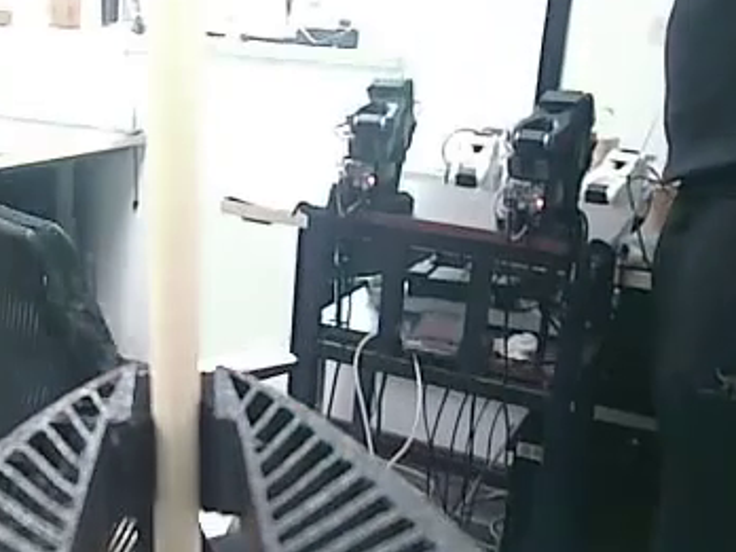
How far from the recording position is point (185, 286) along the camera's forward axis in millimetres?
123

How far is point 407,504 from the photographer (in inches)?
4.01

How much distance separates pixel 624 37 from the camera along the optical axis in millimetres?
1803

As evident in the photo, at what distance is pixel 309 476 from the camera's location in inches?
4.12

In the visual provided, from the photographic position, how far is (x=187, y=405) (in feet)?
0.420

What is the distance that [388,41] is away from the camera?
2014 millimetres

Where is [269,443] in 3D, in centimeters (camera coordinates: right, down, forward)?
(-1.1, 1.9, 11.2)

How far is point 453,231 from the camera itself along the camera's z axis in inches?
49.55

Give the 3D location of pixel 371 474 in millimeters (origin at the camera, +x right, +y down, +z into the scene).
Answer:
(0, 21, 105)

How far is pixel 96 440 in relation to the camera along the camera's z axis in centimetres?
10.8

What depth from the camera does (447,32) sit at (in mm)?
1955
